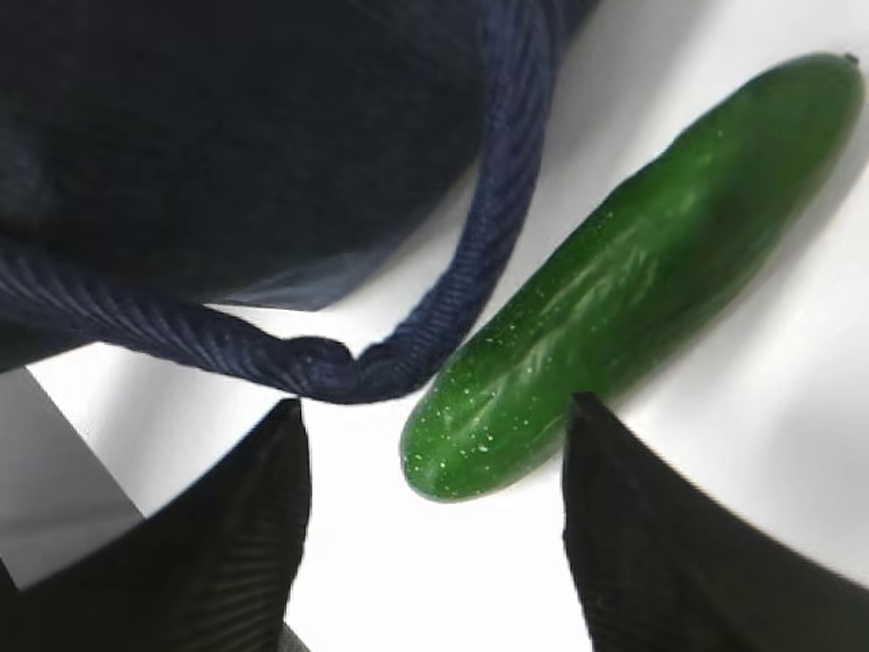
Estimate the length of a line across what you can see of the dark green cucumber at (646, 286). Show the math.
Physical span: about 4.2 cm
Edges: (583, 223), (695, 334)
Span in pixels = sqrt((695 - 583)^2 + (334 - 223)^2) = 158 px
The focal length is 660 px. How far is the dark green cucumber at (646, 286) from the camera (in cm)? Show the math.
Depth = focal length * physical span / span in pixels = 660 * 4.2 / 158 = 17.5 cm
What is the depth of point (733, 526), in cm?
7.9
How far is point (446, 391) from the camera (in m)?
0.201
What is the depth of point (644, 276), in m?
0.173
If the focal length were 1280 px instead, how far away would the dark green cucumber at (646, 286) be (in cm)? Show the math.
Depth = focal length * physical span / span in pixels = 1280 * 4.2 / 158 = 34.0 cm
